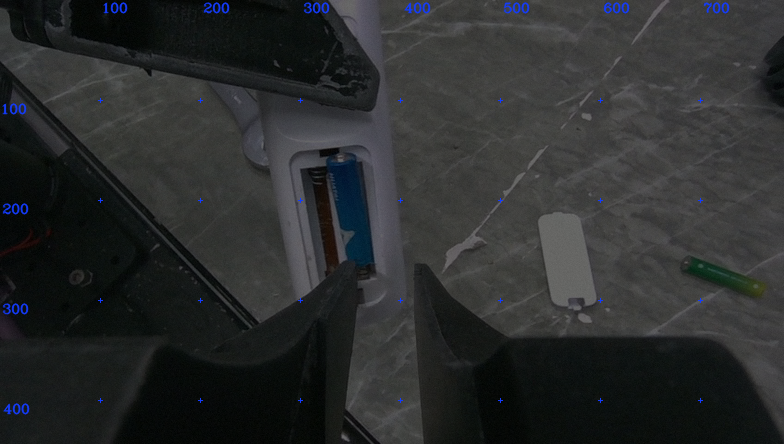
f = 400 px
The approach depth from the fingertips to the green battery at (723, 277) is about 4.6cm.
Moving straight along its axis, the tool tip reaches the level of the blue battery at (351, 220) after 0.9cm.
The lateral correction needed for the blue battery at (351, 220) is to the left.
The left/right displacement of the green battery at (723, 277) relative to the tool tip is 19.9cm right.
